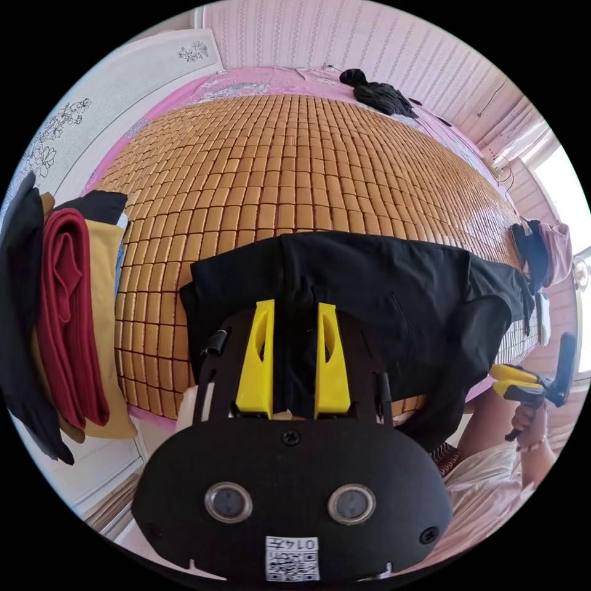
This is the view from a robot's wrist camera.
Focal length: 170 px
<question>camera distance: pixel [194, 233] less than pixel [356, 206]? True or false?</question>
<answer>True.</answer>
<question>camera distance: pixel [417, 347] less than pixel [372, 184]? True or false?</question>
<answer>True.</answer>
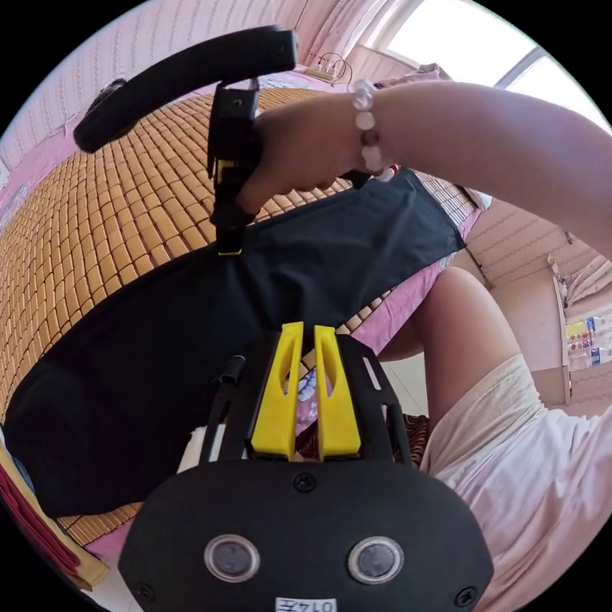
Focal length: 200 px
<question>camera distance: pixel [391, 195] less than pixel [381, 258]? True or false?</question>
<answer>False.</answer>
<question>camera distance: pixel [442, 394] less than pixel [466, 267]? True or false?</question>
<answer>True.</answer>
